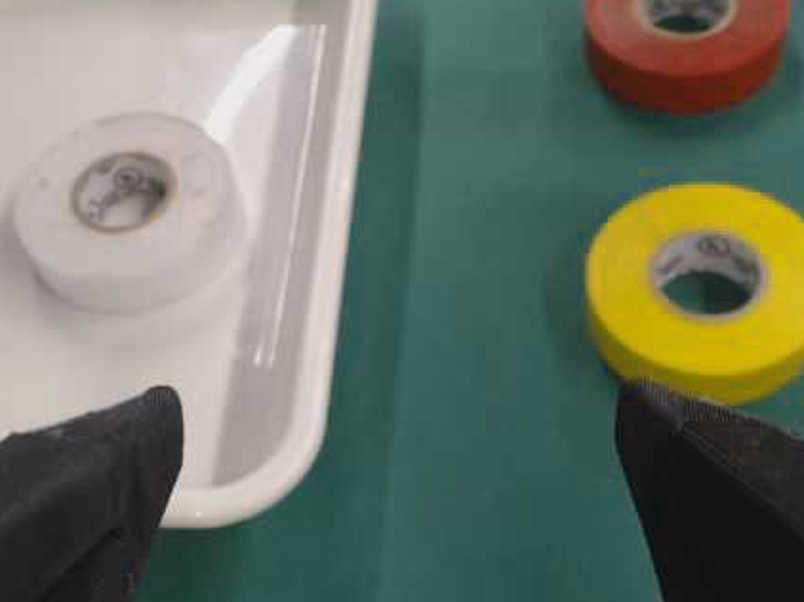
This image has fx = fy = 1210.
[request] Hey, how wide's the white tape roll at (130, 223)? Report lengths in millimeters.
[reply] about 74 millimeters
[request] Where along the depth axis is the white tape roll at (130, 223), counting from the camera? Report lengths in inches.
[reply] about 16.2 inches
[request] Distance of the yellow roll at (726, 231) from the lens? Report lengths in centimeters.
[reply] about 38.7 centimeters
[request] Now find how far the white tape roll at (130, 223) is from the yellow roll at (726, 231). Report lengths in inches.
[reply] about 7.8 inches
